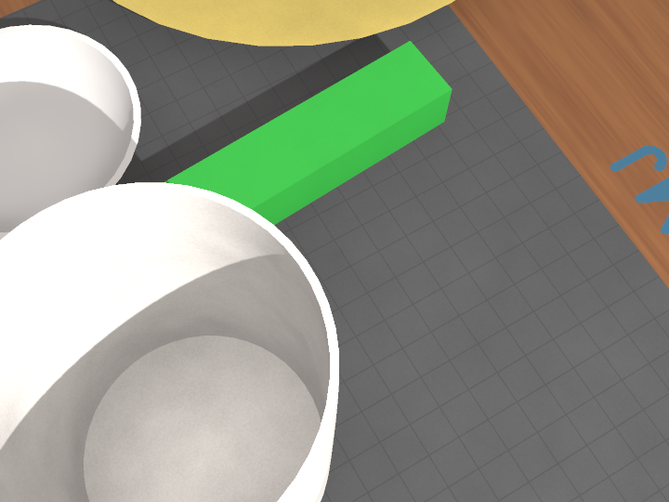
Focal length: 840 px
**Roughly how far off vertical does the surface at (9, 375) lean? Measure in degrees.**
1°

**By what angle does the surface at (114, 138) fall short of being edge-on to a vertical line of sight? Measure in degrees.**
54°

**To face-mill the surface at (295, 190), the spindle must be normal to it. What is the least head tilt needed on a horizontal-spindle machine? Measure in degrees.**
0°

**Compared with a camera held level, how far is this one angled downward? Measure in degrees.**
67°

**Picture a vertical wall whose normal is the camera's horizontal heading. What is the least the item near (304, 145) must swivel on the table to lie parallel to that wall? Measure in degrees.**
34°

